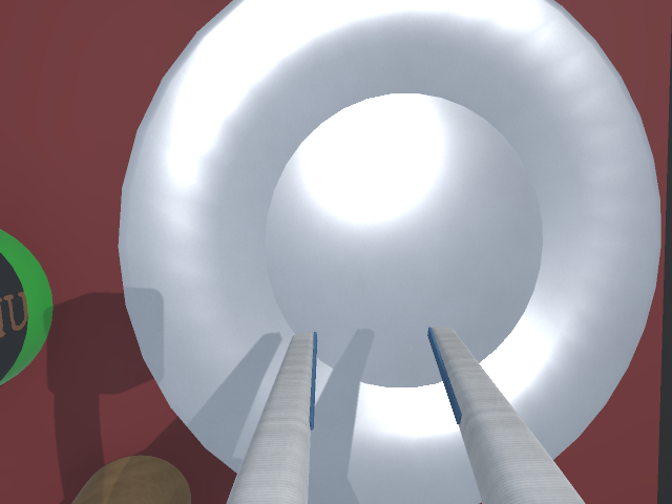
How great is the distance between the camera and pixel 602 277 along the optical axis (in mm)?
172

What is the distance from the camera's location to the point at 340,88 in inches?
5.90

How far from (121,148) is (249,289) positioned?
7.5 cm

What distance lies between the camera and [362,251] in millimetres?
158

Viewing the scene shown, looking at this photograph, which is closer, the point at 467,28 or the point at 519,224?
the point at 467,28

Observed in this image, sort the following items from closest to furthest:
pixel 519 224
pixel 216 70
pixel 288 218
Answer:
pixel 216 70 < pixel 288 218 < pixel 519 224

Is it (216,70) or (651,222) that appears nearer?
(216,70)

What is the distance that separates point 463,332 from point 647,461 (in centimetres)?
14.4

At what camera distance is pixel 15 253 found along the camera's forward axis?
12.8 centimetres

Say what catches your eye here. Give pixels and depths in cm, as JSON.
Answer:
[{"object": "plate", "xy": [390, 228], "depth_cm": 16.0}]

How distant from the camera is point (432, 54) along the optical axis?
0.505 ft

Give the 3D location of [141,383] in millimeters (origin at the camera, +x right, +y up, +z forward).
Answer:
(-81, -55, 147)

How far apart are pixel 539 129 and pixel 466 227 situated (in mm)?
57

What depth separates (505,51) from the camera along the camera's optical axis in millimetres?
157

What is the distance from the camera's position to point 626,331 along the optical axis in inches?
6.69

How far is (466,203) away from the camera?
16.7cm

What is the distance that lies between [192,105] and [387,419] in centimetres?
15.2

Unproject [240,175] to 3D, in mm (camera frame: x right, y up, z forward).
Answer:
(-38, 30, 142)
